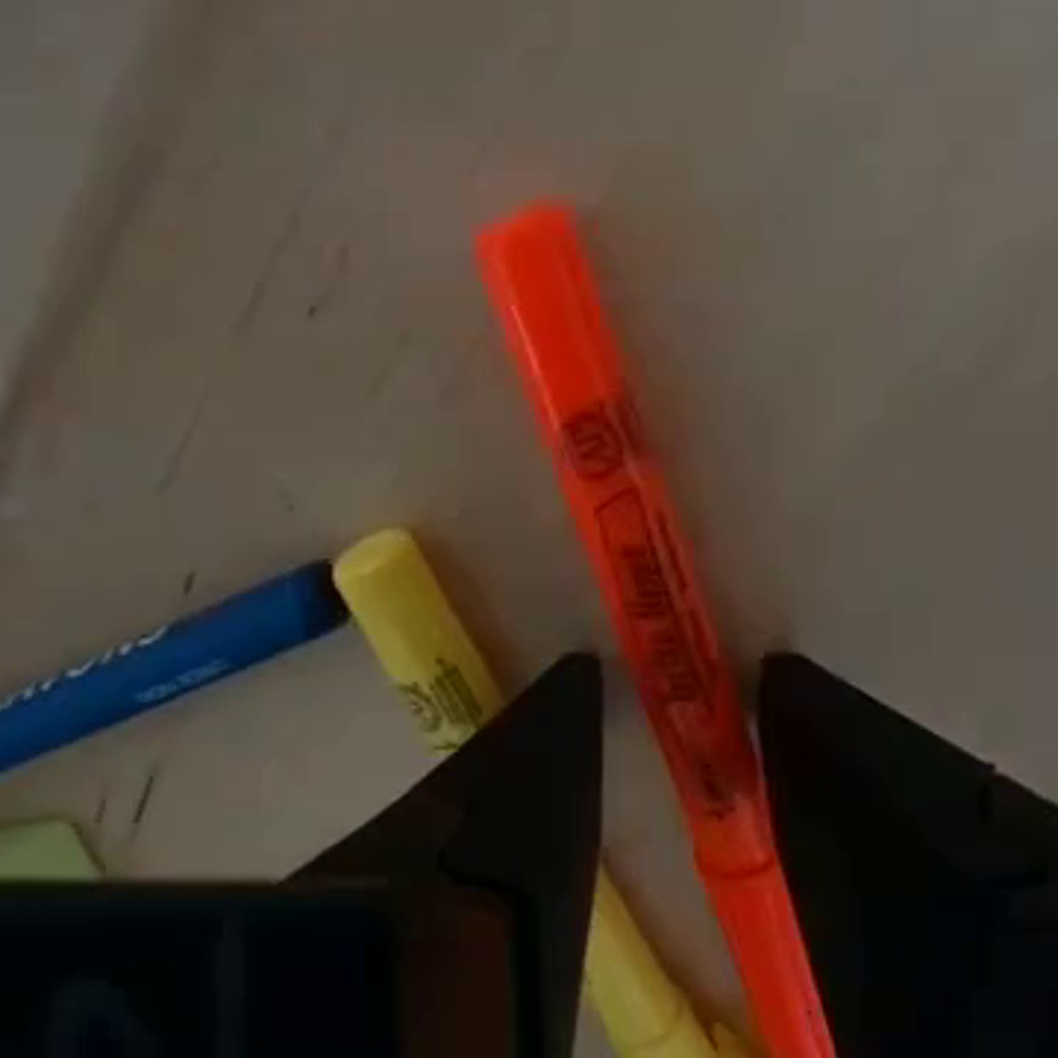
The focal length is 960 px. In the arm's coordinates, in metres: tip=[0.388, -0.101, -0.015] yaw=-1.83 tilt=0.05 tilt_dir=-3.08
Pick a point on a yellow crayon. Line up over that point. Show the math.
Yellow crayon: at (430, 653)
Spot straight below the gripper: (694, 703)
Error right in the image ~ -0.027 m
Error up in the image ~ 0.012 m
Image right, in the arm's axes = (cos(yaw), sin(yaw)) = (cos(-1.83), sin(-1.83)) = (-0.256, -0.967)
Image up, in the arm's axes = (-sin(yaw), cos(yaw)) = (0.967, -0.256)
Move = error right * image right + error up * image up = -0.027 * (-0.256, -0.967) + 0.012 * (0.967, -0.256) = (0.019, 0.023) m
Goal = tip + move = (0.388, -0.101) + (0.019, 0.023) = (0.407, -0.078) m
Distance to move = sqrt(0.019**2 + 0.023**2) = 0.030 m
Lined up already (within 0.02 m)? 0.030 >= 0.02, so no
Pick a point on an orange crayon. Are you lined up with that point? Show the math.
Orange crayon: at (645, 618)
Spot straight below the gripper: (694, 703)
Error right in the image ~ -0.006 m
Error up in the image ~ 0.016 m
Image right, in the arm's axes = (cos(yaw), sin(yaw)) = (cos(-1.83), sin(-1.83)) = (-0.256, -0.967)
Image up, in the arm's axes = (-sin(yaw), cos(yaw)) = (0.967, -0.256)
Move = error right * image right + error up * image up = -0.006 * (-0.256, -0.967) + 0.016 * (0.967, -0.256) = (0.017, 0.002) m
Goal = tip + move = (0.388, -0.101) + (0.017, 0.002) = (0.405, -0.099) m
Distance to move = sqrt(0.017**2 + 0.002**2) = 0.017 m
Lined up (within 0.02 m)? 0.017 < 0.02, so yes
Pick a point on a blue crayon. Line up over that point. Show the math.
Blue crayon: at (42, 706)
Spot straight below the gripper: (694, 703)
Error right in the image ~ -0.070 m
Error up in the image ~ 0.004 m
Image right, in the arm's axes = (cos(yaw), sin(yaw)) = (cos(-1.83), sin(-1.83)) = (-0.256, -0.967)
Image up, in the arm's axes = (-sin(yaw), cos(yaw)) = (0.967, -0.256)
Move = error right * image right + error up * image up = -0.070 * (-0.256, -0.967) + 0.004 * (0.967, -0.256) = (0.022, 0.067) m
Goal = tip + move = (0.388, -0.101) + (0.022, 0.067) = (0.410, -0.034) m
Distance to move = sqrt(0.022**2 + 0.067**2) = 0.071 m
Lined up already (within 0.02 m)? 0.071 >= 0.02, so no
